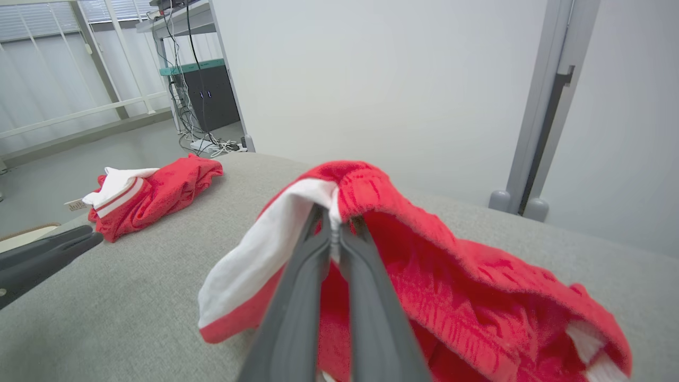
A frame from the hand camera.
[request] Is the camera closer to the spot at (449, 137) than to the spot at (60, 127)? (yes/no)
[reply] yes
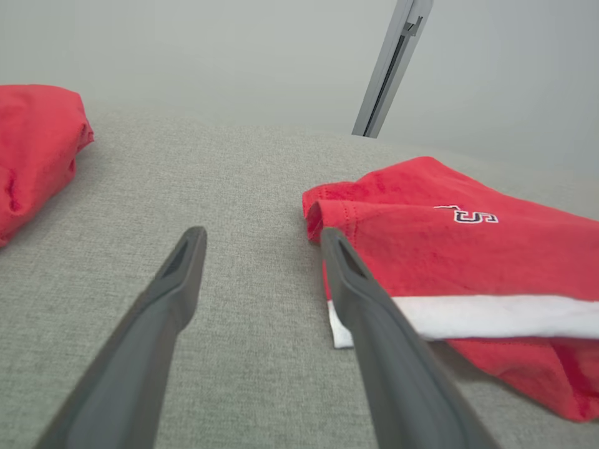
[request] Is the camera closer to the spot at (508, 120) than to the spot at (104, 222)? (yes/no)
[reply] no
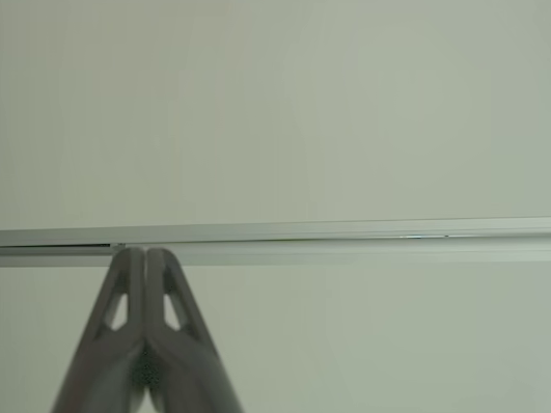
[request] Is the camera closer to the spot at (142, 112) than to the spot at (23, 384)? (yes/no)
[reply] yes
